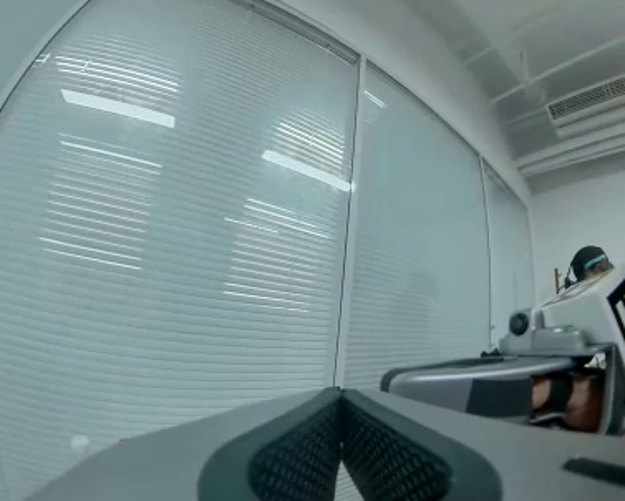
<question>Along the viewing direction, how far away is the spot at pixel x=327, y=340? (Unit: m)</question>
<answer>0.738 m</answer>
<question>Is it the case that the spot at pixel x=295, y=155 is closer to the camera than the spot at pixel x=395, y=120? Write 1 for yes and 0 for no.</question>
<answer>1</answer>
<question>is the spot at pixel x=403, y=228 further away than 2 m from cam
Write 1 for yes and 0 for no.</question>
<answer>0</answer>
